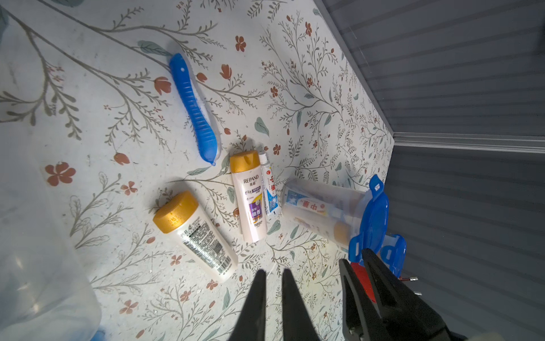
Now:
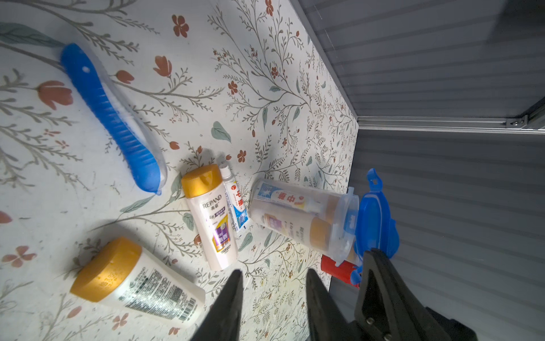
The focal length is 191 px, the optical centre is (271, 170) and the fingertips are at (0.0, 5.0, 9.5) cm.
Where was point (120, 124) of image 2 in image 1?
[196, 108]
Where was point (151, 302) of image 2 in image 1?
[200, 246]
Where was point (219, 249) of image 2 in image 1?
[252, 222]
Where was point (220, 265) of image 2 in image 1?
[252, 238]
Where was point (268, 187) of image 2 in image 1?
[297, 183]
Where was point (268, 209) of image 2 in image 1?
[295, 203]
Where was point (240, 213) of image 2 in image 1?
[272, 198]
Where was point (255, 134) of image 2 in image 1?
[289, 133]
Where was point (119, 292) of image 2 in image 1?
[182, 230]
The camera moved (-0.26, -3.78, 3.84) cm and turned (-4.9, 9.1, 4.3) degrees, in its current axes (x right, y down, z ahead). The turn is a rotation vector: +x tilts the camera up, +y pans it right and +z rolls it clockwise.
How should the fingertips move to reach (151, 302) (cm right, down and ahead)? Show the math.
In image 1: (200, 246)
Lens distortion: small
Without the rotation = (200, 246) rotated by (4.9, -9.1, -4.3) degrees = (172, 239)
Disparity in y = 239 - 302 = -63 px
Pixels from centre = 239 - 170 = 69 px
Depth = (focal length · move down - pixels from centre · move ahead) / disparity = (191 · (-3.78) - 69 · 3.84) / (-63) = (-721.98 - 264.96) / (-63) = -986.94 / (-63) = 15.7 cm
Right of the camera ≈ -9.9 cm
Down from the camera ≈ 10.1 cm
From the fingertips = (right, down, depth) - fingertips = (-9.9, 10.1, 15.7) - (0.0, 5.0, 9.5) = (-9.9, 5.1, 6.2) cm
If I closed now, would that point be between the fingertips? no
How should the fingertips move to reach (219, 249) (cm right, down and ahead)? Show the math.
In image 1: (252, 222)
Lens distortion: small
Without the rotation = (252, 222) rotated by (4.9, -9.1, -4.3) degrees = (225, 208)
Disparity in y = 208 - 249 = -41 px
Pixels from centre = 208 - 170 = 38 px
Depth = (focal length · move down - pixels from centre · move ahead) / disparity = (191 · (-3.78) - 38 · 3.84) / (-41) = (-721.98 - 145.92) / (-41) = -867.9 / (-41) = 21.2 cm
Right of the camera ≈ -5.8 cm
Down from the camera ≈ 8.2 cm
From the fingertips = (right, down, depth) - fingertips = (-5.8, 8.2, 21.2) - (0.0, 5.0, 9.5) = (-5.8, 3.2, 11.7) cm
If I closed now, would that point be between the fingertips? no
